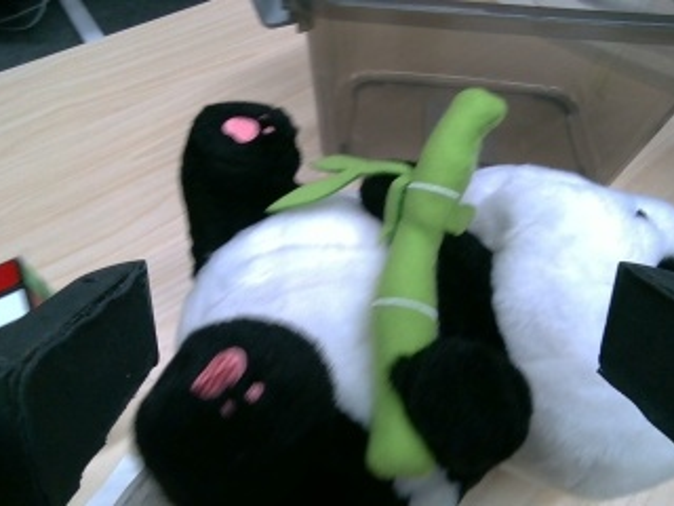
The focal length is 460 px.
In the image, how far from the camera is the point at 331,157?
0.182m

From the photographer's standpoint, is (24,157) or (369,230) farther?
(24,157)

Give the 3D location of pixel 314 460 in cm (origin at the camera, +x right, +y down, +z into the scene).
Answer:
(-0.6, 5.7, 12.6)

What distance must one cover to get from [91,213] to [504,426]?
284 mm

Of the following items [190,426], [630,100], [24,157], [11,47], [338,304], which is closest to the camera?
[190,426]

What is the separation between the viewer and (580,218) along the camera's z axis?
0.531 ft

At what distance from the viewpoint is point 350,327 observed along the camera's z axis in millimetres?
143

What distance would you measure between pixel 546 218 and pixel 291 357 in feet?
0.343

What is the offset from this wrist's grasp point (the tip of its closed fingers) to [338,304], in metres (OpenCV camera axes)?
(-0.009, 0.009, 0.033)

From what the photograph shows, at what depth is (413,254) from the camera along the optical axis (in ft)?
0.470

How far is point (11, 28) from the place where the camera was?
1.619 m

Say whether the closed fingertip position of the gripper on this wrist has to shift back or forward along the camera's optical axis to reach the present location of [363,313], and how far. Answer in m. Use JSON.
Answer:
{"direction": "forward", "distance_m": 0.032}

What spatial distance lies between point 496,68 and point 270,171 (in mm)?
137

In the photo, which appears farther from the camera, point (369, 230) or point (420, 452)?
point (369, 230)

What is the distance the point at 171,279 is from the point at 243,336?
162 mm

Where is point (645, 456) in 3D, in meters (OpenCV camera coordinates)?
(0.096, 0.063, 0.140)

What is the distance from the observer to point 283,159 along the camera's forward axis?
178mm

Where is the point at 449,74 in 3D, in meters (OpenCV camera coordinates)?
(0.059, -0.093, 0.239)

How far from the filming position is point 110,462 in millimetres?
213

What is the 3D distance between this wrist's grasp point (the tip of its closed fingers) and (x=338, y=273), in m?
0.040

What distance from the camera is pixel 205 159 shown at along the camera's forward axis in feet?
0.560

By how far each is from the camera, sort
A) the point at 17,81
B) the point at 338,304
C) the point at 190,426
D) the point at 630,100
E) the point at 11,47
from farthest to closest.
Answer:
the point at 11,47 > the point at 17,81 > the point at 630,100 > the point at 338,304 > the point at 190,426

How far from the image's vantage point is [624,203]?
0.165 meters

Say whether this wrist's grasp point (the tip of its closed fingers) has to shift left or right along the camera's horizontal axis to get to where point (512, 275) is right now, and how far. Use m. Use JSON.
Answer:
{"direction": "right", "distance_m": 0.052}

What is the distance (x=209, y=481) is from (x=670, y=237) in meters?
0.172

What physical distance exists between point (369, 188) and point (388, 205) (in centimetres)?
1.8

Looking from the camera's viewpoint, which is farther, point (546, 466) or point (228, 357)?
point (546, 466)
